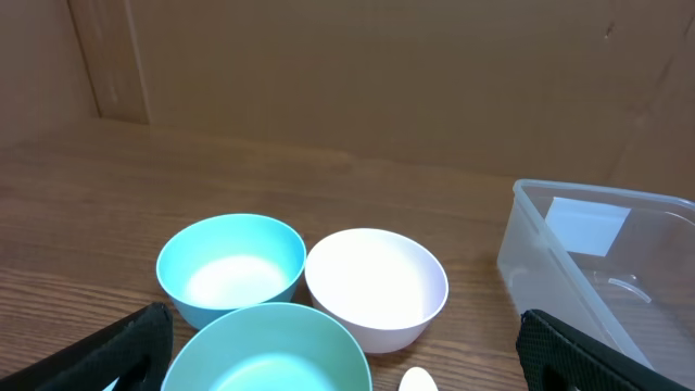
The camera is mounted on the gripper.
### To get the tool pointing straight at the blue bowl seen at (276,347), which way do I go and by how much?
Slide 2.1 inches to the left and 5.5 inches down.

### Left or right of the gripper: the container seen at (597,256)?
Should be right.

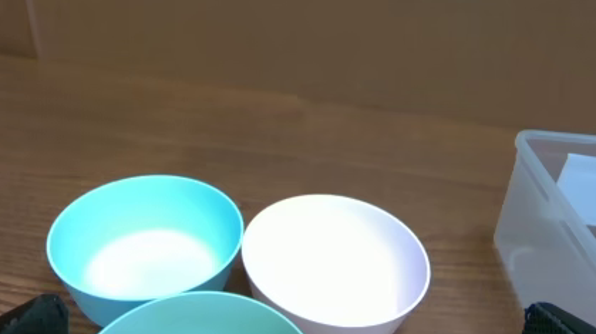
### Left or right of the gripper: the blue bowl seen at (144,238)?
Should be left.

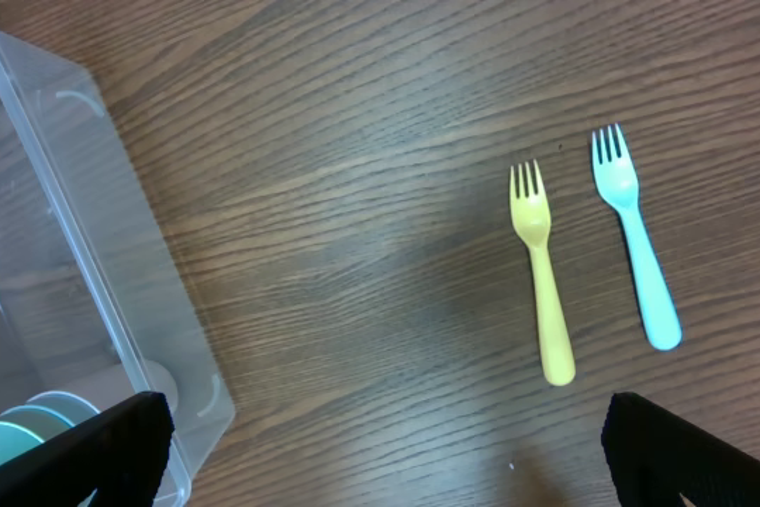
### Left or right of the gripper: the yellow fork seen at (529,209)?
Should be right.

